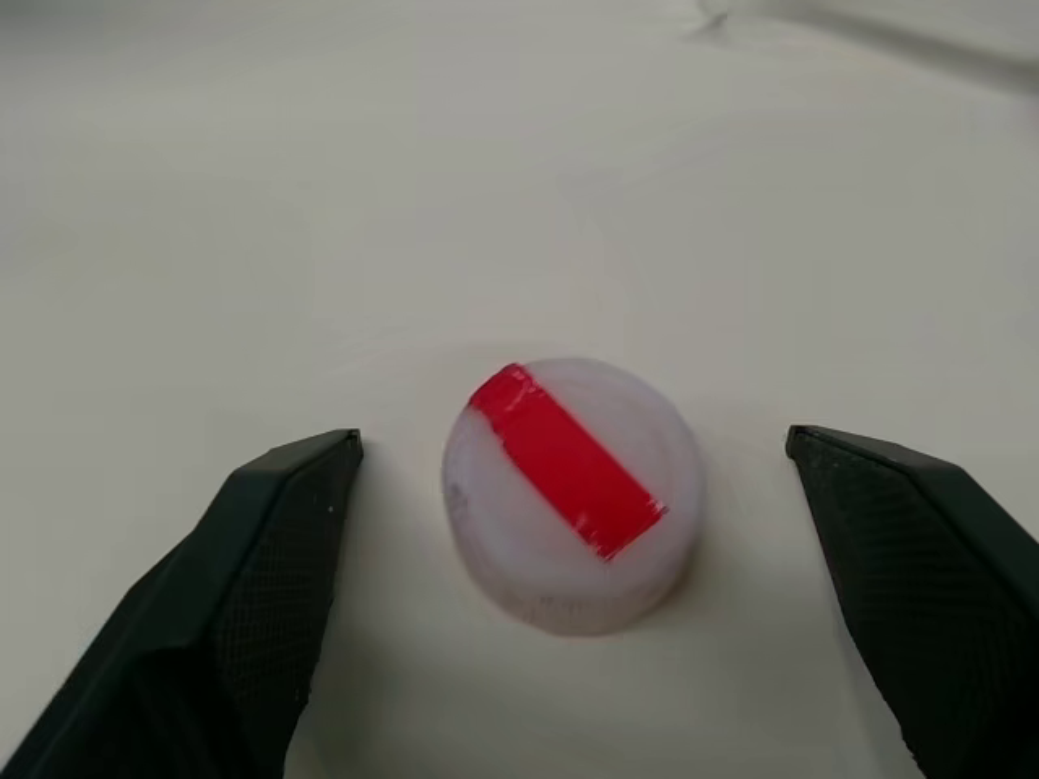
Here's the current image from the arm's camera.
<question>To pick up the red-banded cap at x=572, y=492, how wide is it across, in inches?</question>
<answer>around 1.4 in</answer>
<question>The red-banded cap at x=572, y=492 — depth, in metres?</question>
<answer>around 0.084 m</answer>
